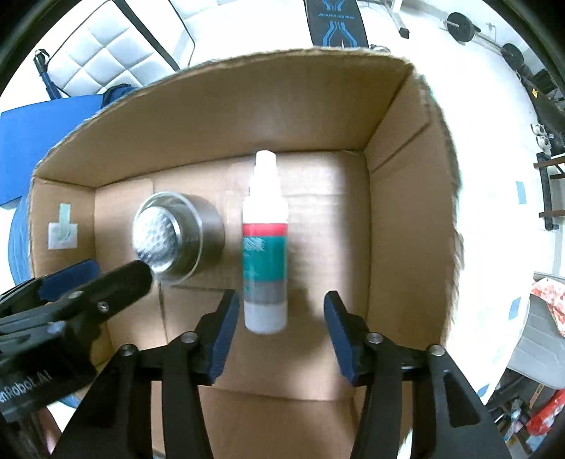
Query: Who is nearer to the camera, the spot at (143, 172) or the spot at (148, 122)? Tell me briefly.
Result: The spot at (148, 122), it seems.
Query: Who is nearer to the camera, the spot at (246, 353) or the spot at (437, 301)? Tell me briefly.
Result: The spot at (437, 301), it seems.
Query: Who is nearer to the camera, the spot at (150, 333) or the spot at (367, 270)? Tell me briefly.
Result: The spot at (367, 270), it seems.
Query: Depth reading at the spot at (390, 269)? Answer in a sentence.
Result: It's roughly 12.6 cm from the lens.
